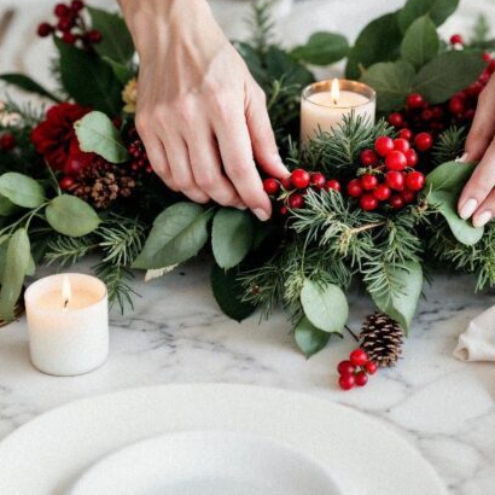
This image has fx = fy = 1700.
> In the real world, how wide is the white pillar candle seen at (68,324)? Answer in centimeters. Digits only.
5.3
